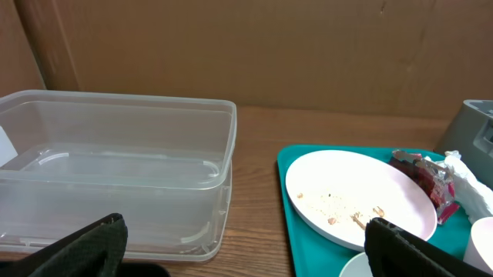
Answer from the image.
**Question:** Lateral shift needed to align the end effector with the white bowl @ (355, 265)?
**Answer:** Right by 10.2 centimeters.

**Question:** how far forward must the claw go to be level with the teal tray @ (320, 258)
**Answer:** Approx. 11.3 centimeters.

**Question:** Before grasping the teal tray @ (320, 258), what lateral and vertical alignment move is needed?
**Answer:** Right by 7.9 centimeters, down by 16.0 centimeters.

**Question:** Is the gripper going to be short of the plate @ (334, 174) even after moving 40 centimeters in the direction it points?
**Answer:** No.

**Question:** Measured only along the gripper's pointing direction, how far away from the fingertips is the white bowl @ (355, 265)?
**Answer:** Approx. 8.7 centimeters.

**Question:** Sideways adjustment for the plate @ (334, 174)?
**Answer:** Right by 13.3 centimeters.

